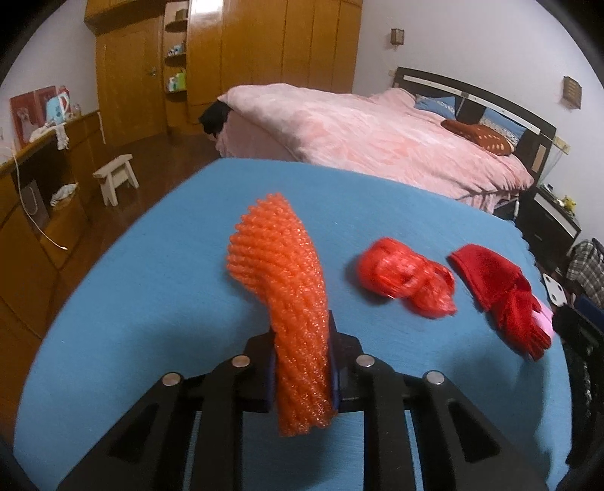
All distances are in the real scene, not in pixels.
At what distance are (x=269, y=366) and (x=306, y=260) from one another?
0.059m

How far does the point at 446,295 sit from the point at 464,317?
0.042 m

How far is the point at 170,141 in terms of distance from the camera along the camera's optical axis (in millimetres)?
2154

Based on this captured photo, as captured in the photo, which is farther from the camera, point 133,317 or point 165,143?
point 165,143

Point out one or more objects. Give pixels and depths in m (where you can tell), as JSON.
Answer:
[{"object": "blue cloth", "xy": [151, 302], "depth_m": 0.161}, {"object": "orange foam net", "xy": [290, 302]}]

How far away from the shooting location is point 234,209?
0.261m

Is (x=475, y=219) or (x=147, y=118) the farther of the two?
(x=147, y=118)

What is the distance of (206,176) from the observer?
32.6 centimetres

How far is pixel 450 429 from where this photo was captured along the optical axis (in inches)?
1.60

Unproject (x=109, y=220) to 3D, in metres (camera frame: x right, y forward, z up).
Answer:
(-1.189, 1.047, 0.227)

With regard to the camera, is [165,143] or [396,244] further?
[165,143]

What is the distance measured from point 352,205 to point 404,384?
24.5cm

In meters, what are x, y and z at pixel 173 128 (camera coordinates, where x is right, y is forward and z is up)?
(-1.610, 2.250, 1.619)

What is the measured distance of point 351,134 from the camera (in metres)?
0.473

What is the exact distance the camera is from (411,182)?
1.588ft

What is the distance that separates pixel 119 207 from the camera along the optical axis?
44.95 inches

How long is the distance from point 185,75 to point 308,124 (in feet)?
8.330

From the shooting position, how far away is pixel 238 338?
0.493 ft
